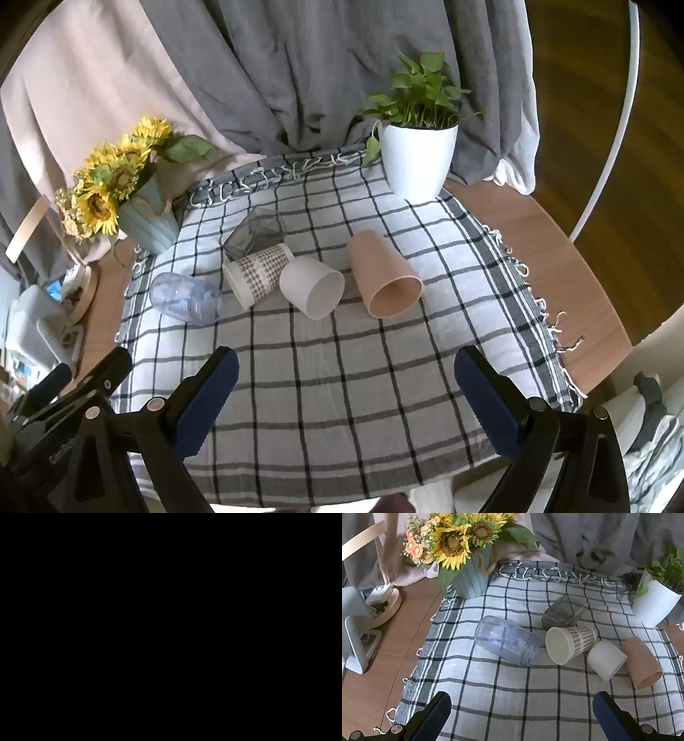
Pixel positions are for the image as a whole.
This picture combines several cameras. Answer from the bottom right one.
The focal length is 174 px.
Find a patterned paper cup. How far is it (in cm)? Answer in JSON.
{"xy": [570, 644], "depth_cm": 29.9}
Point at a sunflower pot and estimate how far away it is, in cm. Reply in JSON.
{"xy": [470, 579], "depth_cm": 41.2}
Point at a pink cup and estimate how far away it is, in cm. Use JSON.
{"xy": [641, 662], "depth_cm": 29.0}
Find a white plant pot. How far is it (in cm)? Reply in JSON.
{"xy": [654, 604], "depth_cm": 37.4}
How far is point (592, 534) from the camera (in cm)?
41.7
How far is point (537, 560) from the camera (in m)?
0.533
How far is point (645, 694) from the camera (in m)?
0.304
